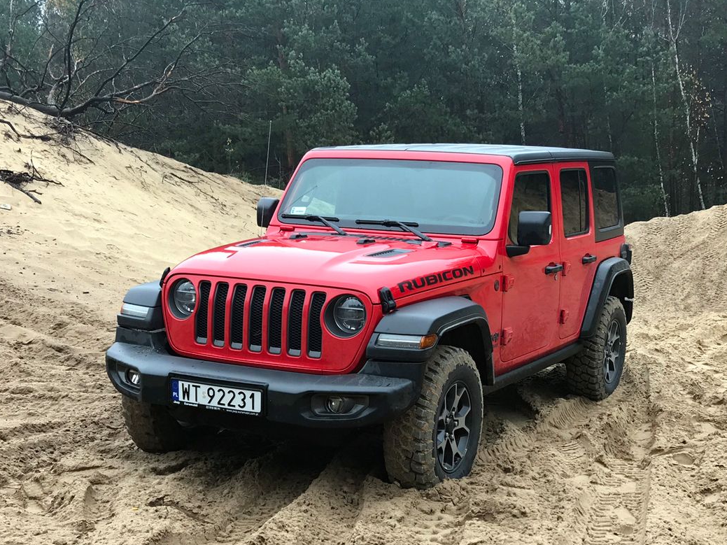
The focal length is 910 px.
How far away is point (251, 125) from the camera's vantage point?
26.4m

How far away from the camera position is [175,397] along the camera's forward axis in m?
4.57

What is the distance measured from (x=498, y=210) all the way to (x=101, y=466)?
2728 mm

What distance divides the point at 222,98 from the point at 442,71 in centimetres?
927

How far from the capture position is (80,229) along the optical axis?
11.8 meters

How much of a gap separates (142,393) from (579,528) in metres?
2.28

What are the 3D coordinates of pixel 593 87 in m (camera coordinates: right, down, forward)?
(7.68, -6.16, 30.39)

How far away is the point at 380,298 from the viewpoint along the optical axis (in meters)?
4.44

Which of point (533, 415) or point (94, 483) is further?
point (533, 415)

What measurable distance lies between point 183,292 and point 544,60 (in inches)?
1045

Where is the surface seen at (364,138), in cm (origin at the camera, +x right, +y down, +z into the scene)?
(2, -436, 2948)

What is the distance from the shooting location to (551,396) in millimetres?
6849

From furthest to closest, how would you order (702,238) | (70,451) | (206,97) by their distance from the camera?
(206,97)
(702,238)
(70,451)

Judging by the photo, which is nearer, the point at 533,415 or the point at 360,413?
the point at 360,413

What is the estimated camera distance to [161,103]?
2733cm

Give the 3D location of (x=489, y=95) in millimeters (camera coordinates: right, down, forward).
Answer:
(4355, -6122, 31447)

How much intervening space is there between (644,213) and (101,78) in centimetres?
1730

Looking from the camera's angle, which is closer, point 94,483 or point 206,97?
point 94,483

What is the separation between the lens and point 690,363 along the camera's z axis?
807cm

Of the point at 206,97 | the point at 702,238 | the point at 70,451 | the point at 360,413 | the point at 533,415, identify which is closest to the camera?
the point at 360,413

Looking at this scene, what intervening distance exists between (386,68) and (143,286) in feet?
86.2

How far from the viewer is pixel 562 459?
17.6 ft

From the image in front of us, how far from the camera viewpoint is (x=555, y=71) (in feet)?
102
